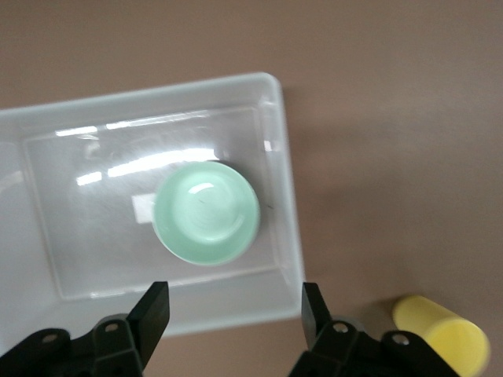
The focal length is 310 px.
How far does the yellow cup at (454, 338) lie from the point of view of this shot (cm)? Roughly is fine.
roughly 37cm
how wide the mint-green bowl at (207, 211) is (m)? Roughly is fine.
roughly 0.12m
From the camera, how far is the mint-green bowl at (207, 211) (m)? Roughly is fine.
roughly 0.39m
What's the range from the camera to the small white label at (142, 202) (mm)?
roughly 384mm
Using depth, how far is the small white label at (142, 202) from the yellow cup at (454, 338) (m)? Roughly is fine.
roughly 0.42m
